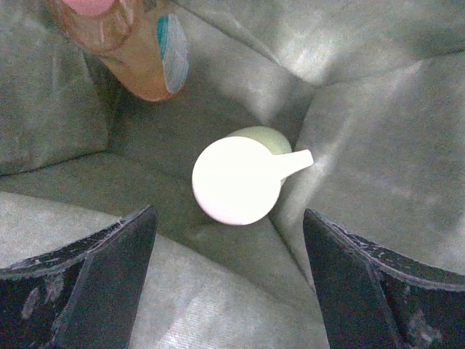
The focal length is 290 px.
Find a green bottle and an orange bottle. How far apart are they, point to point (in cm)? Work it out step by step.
Green bottle: at (236, 178), depth ~ 15.3 cm
Orange bottle: at (137, 58), depth ~ 20.7 cm
Offset in the image plane ~ 11.3 cm
Depth offset = 20.7 - 15.3 = 5.4 cm
Straight-line distance = sqrt(offset in the image plane**2 + depth offset**2) = sqrt(11.3**2 + 5.4**2) = 12.5 cm
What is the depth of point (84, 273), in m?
0.073
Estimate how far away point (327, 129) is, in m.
0.254
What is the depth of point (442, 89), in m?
0.189
